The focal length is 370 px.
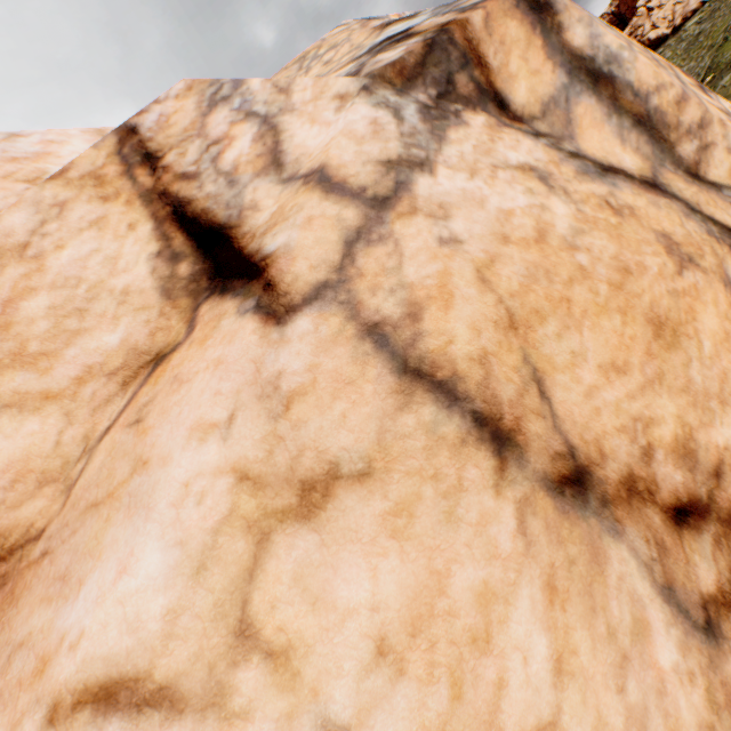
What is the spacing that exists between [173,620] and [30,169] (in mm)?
5023

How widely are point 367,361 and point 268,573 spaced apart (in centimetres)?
127

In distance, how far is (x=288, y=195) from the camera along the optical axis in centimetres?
322

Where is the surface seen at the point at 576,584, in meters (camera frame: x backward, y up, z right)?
(-2.06, -1.23, 1.19)

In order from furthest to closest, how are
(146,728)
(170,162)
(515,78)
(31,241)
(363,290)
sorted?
(515,78) > (170,162) > (31,241) > (363,290) > (146,728)

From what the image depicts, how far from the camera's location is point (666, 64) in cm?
550

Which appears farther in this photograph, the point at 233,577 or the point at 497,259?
the point at 497,259

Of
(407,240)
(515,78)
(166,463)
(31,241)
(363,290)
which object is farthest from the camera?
(515,78)

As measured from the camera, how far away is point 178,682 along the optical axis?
157cm

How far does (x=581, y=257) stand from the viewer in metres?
3.19

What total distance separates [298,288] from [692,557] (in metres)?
3.32

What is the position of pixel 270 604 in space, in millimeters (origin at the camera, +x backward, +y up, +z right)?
(-1720, -1126, -449)

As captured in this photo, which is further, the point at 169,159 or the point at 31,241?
the point at 169,159

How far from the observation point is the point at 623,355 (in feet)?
9.65

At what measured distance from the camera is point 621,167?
164 inches

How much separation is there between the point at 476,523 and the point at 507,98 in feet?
14.9

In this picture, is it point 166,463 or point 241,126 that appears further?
point 241,126

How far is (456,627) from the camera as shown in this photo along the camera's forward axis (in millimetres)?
1733

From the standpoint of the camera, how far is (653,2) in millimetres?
51562

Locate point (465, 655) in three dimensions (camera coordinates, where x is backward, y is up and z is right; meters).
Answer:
(-1.70, -1.35, 0.47)

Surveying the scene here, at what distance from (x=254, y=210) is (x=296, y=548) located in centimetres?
285

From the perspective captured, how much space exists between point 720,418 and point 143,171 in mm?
5767

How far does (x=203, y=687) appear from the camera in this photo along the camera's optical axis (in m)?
1.57
